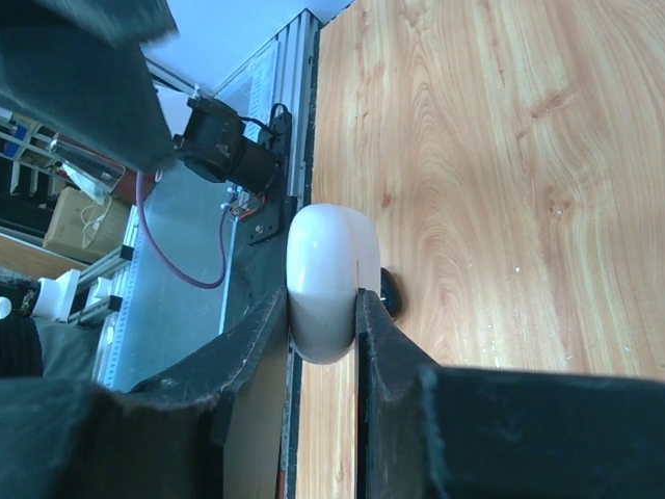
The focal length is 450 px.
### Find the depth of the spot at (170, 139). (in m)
0.158m from the camera.

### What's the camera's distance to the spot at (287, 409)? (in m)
Approximately 0.465m.

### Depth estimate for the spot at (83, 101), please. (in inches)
6.1in.

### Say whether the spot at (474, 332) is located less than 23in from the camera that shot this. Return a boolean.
True

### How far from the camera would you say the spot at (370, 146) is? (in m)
0.504m or so.

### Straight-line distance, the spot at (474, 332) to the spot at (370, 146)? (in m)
They're about 0.251m apart.

